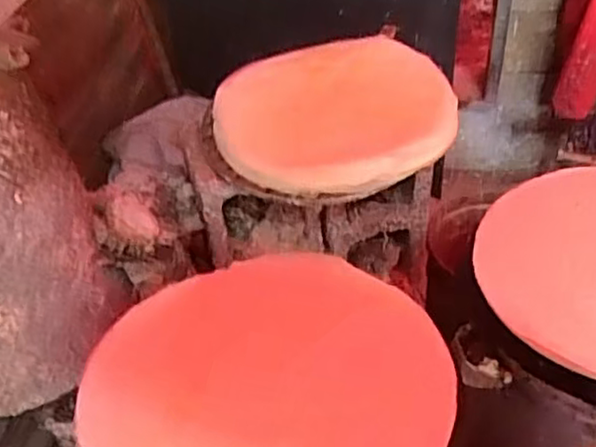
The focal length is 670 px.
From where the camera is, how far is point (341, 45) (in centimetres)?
123.7

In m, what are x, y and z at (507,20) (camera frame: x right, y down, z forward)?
(0.658, -0.626, 2.104)

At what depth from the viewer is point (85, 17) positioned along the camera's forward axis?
6.450ft

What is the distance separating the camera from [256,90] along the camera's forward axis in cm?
116.3

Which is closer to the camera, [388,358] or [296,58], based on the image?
[388,358]

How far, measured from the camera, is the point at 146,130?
1918mm

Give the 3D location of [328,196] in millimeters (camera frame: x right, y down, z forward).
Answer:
(47, -37, 986)

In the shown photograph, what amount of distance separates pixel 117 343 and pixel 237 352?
130mm

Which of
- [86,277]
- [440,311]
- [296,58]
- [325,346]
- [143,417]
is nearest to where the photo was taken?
[143,417]

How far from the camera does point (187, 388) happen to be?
706 mm

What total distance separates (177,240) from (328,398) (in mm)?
515

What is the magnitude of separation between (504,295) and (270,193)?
406 millimetres

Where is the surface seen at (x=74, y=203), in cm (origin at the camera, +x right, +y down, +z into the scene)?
(-32.8, -2.6, 103.2)

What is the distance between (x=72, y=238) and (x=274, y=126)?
372 mm

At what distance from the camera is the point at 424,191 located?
122.2cm

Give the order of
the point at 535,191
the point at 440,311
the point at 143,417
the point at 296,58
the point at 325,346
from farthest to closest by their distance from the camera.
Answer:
the point at 440,311
the point at 296,58
the point at 535,191
the point at 325,346
the point at 143,417

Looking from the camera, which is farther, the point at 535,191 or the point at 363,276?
the point at 535,191

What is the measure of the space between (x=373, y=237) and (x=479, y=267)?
0.471 metres

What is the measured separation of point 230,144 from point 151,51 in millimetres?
1102

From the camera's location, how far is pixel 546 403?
0.780 meters

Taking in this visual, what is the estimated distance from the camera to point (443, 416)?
0.646 m

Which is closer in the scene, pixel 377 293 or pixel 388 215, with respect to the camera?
pixel 377 293

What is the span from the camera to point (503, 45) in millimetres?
2154
